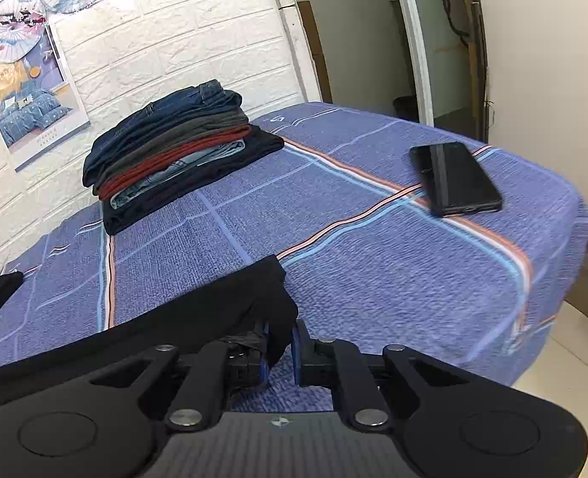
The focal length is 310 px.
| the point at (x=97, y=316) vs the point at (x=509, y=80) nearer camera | point at (x=97, y=316) |
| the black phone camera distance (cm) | 27.6 |
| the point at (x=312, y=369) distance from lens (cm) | 8.4 |
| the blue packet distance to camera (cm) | Not in this picture. |
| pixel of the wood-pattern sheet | Not visible. |
